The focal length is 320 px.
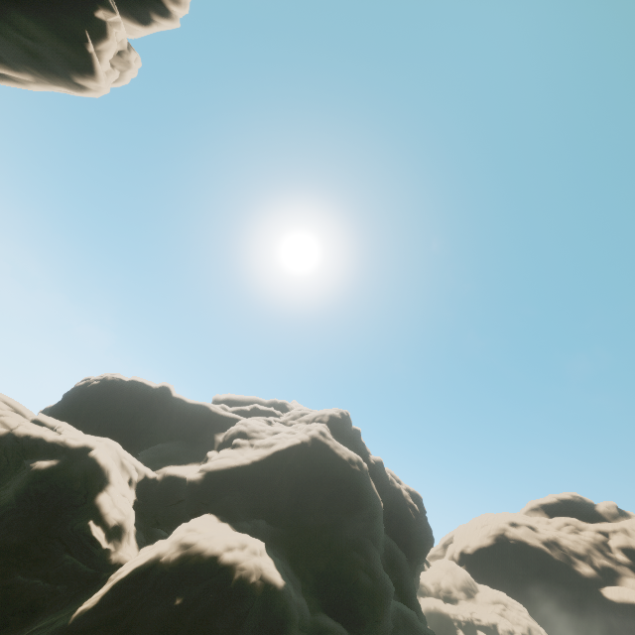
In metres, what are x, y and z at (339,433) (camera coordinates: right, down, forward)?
(3.76, 19.44, 53.41)

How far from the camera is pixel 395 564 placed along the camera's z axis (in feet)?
147

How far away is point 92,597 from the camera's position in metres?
18.6

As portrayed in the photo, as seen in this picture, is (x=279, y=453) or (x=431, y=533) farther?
(x=431, y=533)

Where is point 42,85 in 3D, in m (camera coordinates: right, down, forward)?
(-21.06, -17.72, 24.28)

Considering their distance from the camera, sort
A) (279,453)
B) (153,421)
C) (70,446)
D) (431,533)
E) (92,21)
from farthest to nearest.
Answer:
(431,533), (153,421), (279,453), (70,446), (92,21)

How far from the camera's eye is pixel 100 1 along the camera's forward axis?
18.5 m

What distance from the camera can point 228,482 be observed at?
32406mm

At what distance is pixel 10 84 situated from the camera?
79.4 feet

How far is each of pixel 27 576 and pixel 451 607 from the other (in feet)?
270

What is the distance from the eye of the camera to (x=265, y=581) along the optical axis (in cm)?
2166

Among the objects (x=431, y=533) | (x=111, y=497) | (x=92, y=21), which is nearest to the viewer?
(x=92, y=21)

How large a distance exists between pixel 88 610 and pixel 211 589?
21.5ft

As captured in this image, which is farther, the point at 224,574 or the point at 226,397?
the point at 226,397

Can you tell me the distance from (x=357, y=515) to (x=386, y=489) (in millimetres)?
22393

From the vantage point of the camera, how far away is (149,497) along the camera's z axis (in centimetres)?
3027

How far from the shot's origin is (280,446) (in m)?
38.1

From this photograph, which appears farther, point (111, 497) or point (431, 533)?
point (431, 533)

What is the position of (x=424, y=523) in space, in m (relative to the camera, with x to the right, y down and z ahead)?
(19.61, 37.85, 58.38)

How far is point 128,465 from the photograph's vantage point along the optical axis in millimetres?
28578

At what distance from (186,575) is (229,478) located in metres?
12.6

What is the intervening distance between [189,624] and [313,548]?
1666 centimetres

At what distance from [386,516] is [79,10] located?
67679 millimetres
